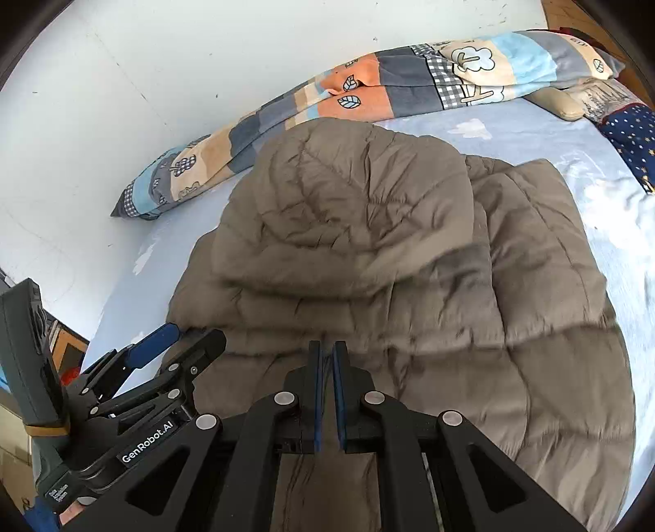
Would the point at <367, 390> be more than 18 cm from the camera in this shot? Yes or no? No.
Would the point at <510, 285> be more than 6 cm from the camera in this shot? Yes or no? Yes.
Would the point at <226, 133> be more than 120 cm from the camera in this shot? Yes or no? No.
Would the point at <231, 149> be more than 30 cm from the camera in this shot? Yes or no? Yes.
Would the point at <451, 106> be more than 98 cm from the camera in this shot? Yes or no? No.
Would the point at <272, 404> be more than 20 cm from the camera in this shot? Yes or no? No.
